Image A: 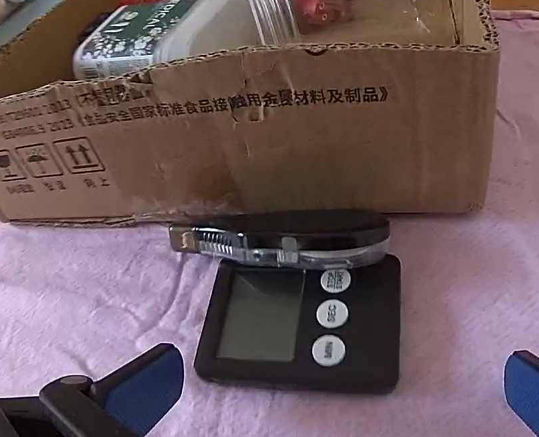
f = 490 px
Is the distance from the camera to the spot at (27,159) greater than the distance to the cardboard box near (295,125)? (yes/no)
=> yes
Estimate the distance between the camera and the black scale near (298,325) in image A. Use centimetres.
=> The camera depth at the black scale near (298,325) in image A is 16.9 centimeters.
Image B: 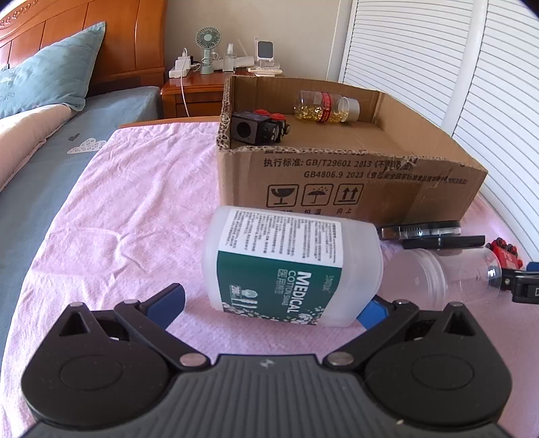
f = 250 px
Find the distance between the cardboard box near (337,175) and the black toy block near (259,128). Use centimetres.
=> In the real scene, the cardboard box near (337,175) and the black toy block near (259,128) are separated by 12.3 centimeters, point to point.
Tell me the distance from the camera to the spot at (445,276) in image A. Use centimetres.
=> The distance from the camera to the spot at (445,276) in image A comes out to 17.7 centimeters.
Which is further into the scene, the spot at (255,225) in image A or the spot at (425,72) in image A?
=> Looking at the spot at (255,225) in image A and the spot at (425,72) in image A, the one further back is the spot at (255,225) in image A.
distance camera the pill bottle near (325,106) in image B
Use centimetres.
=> The range from the camera to the pill bottle near (325,106) in image B is 31.9 centimeters.
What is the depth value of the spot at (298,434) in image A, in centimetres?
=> As far as I can tell, the spot at (298,434) in image A is 14.9 centimeters from the camera.
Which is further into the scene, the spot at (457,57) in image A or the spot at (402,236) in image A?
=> Between the spot at (457,57) in image A and the spot at (402,236) in image A, the greater distance from the camera belongs to the spot at (402,236) in image A.
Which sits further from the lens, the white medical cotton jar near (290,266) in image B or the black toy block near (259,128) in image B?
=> Between the black toy block near (259,128) in image B and the white medical cotton jar near (290,266) in image B, the greater distance from the camera belongs to the black toy block.
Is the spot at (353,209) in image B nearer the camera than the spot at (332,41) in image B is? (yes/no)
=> yes
